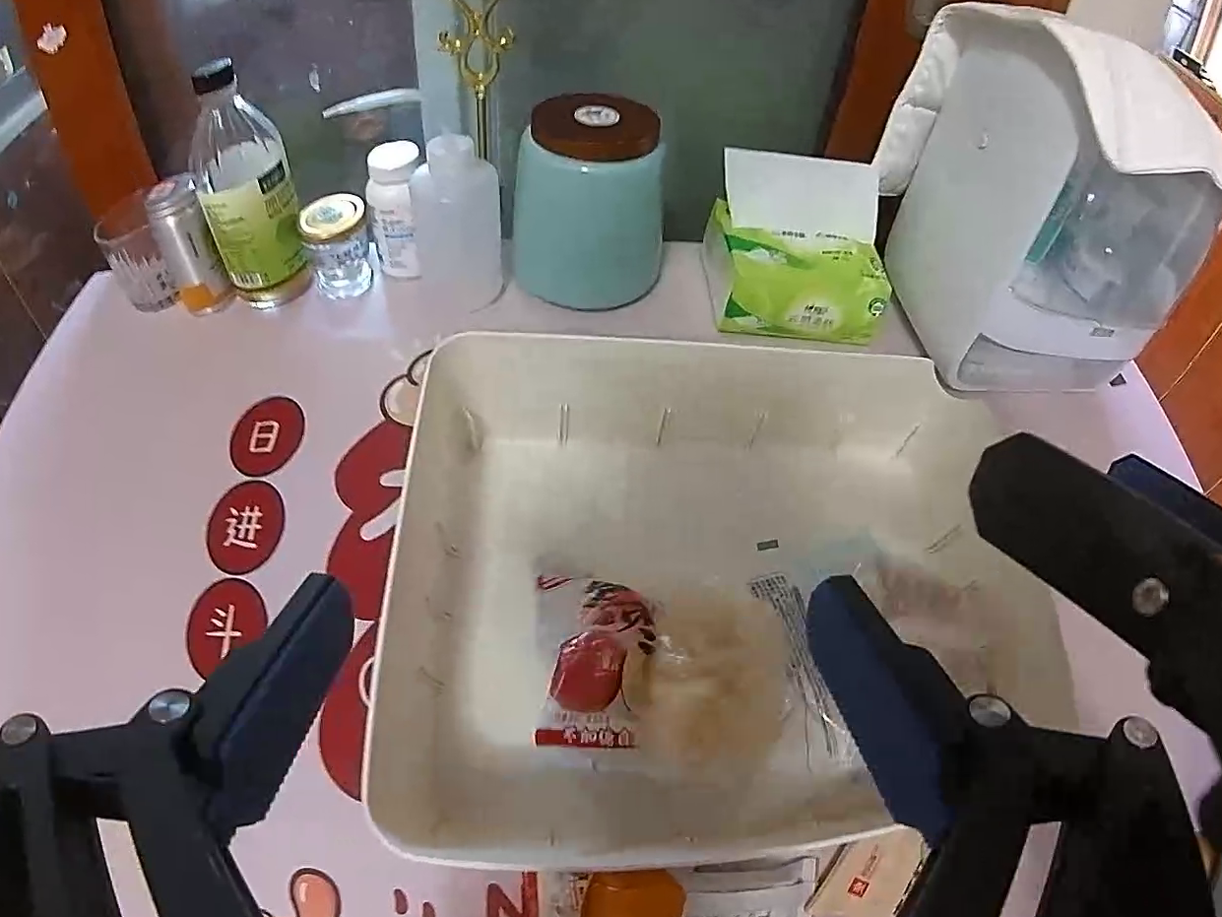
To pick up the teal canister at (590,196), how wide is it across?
around 9.9 centimeters
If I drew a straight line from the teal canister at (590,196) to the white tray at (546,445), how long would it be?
around 15.9 centimeters
